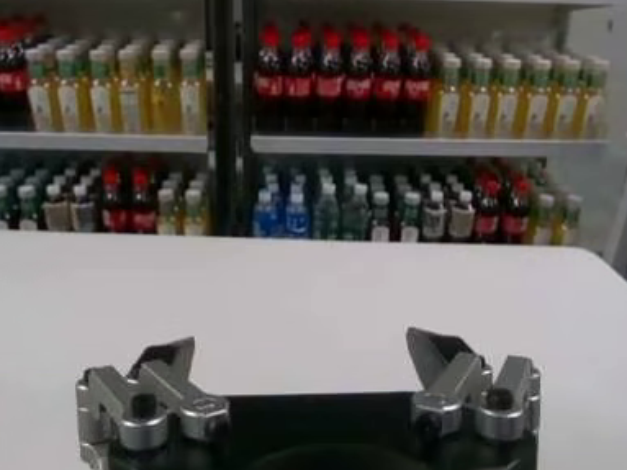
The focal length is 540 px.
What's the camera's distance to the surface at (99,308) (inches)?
~19.6 in.

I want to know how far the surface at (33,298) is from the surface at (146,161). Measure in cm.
~103.5 cm.

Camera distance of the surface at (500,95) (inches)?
~51.8 in.

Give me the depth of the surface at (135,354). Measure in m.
~0.442 m.

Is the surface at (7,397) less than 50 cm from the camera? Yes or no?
Yes.

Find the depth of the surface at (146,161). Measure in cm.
~148.6 cm.

